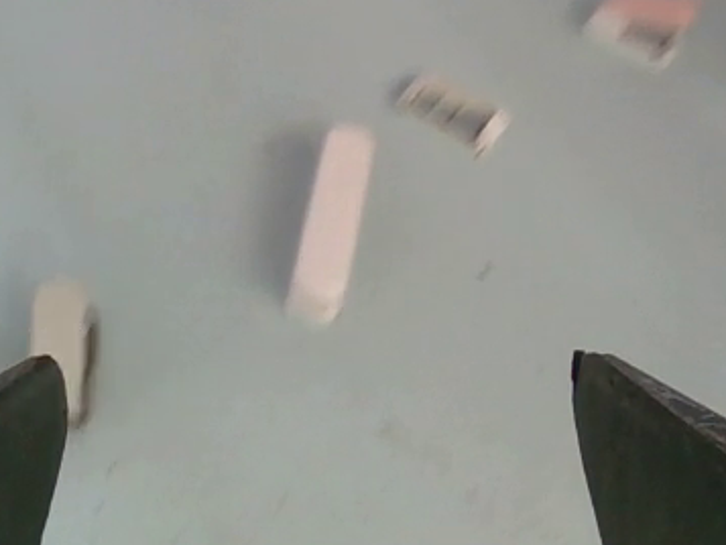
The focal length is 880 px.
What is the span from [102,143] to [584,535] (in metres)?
0.341

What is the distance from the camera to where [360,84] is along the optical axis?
1.861ft

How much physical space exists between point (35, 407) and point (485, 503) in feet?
1.108

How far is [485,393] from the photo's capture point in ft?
1.538

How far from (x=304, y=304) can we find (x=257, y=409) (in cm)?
6.1

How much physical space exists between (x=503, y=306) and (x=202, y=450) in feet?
0.615

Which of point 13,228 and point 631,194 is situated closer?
point 13,228

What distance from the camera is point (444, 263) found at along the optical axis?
50.6cm

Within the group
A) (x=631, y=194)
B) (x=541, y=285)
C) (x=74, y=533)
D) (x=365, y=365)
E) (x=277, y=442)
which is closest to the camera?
(x=74, y=533)

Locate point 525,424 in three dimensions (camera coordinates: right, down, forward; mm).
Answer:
(85, 80, 464)

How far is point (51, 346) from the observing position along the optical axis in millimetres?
390

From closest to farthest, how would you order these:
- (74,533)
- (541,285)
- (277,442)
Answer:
(74,533), (277,442), (541,285)

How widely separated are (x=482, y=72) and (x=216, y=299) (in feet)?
0.825

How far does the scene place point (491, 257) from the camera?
514mm

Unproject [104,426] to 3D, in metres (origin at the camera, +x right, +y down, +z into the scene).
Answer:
(-0.126, 0.075, 0.422)

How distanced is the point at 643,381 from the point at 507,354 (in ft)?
1.178

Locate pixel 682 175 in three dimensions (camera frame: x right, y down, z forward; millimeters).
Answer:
(207, -63, 576)

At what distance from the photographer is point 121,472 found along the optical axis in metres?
0.412

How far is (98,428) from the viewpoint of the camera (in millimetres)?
421

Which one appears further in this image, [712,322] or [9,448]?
[712,322]

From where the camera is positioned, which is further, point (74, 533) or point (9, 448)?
point (74, 533)

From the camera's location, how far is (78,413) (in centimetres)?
40.4

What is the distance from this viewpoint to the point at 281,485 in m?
0.423
